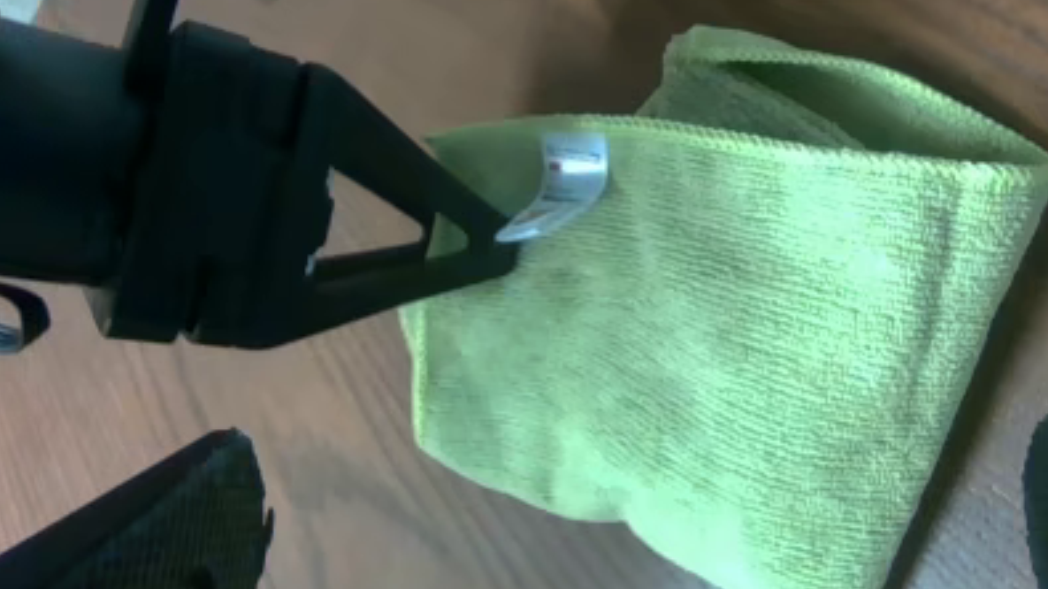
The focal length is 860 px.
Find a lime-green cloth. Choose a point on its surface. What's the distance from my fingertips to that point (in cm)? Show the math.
Where the fingertips would meet: pixel (621, 492), depth ≈ 9.5 cm
Lime-green cloth: pixel (693, 383), depth ≈ 22.8 cm
Ahead = object depth − fingertip depth = 22.8 − 9.5 = 13.3 cm
Right of the fingertips ≈ 1.9 cm
Down from the fingertips ≈ 2.0 cm
Total distance = √(ahead² + right² + down²) = √(13.3² + 1.9² + 2.0²) = 13.6 cm
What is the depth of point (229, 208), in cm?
18.4
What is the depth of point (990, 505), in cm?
20.5
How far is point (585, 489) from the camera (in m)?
0.25
